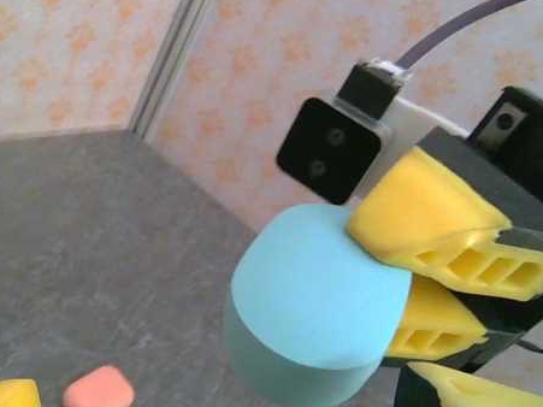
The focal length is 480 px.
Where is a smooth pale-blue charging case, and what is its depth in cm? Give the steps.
Position in the image: (316, 307)
Edge pixels: (248, 248), (373, 372)
Span in the image = sqrt((373 - 248)**2 + (372 - 248)**2) = 176 px
True span ~ 4.1 cm
Depth = focal length * true span / span in the image = 480 * 4.1 / 176 = 11.2 cm
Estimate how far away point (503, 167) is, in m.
0.17
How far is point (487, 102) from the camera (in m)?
0.64
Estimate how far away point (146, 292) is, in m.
0.57
